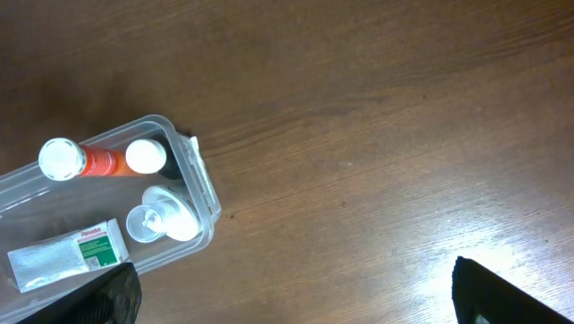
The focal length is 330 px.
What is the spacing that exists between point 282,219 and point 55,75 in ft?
1.095

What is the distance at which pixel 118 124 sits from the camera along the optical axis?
0.400m

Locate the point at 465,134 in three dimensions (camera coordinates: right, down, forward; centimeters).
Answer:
(21.2, -3.2, 38.8)

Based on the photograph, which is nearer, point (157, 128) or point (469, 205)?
point (157, 128)

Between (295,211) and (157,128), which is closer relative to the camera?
(157,128)

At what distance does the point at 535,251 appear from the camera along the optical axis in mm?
389

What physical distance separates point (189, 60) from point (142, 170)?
17.3 cm

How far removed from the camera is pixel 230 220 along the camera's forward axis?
39.7cm

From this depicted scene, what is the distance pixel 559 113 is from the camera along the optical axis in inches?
15.16

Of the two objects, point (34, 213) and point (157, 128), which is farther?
point (34, 213)

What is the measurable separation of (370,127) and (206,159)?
0.200 meters

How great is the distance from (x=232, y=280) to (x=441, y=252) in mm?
255

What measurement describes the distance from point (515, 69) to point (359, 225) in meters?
0.261

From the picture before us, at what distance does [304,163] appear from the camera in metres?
0.393

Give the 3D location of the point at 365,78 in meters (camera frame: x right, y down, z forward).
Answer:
(0.093, -0.100, 0.390)

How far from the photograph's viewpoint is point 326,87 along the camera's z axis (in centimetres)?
39.1

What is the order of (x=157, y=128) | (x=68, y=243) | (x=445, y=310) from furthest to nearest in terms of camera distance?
1. (x=445, y=310)
2. (x=68, y=243)
3. (x=157, y=128)

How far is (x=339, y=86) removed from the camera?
391mm

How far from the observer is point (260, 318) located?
0.398 m

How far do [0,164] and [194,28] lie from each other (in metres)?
0.298

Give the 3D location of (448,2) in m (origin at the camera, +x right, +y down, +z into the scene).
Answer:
(0.192, -0.189, 0.387)

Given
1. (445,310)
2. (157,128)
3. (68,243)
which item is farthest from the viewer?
(445,310)

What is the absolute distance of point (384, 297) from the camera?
0.394m
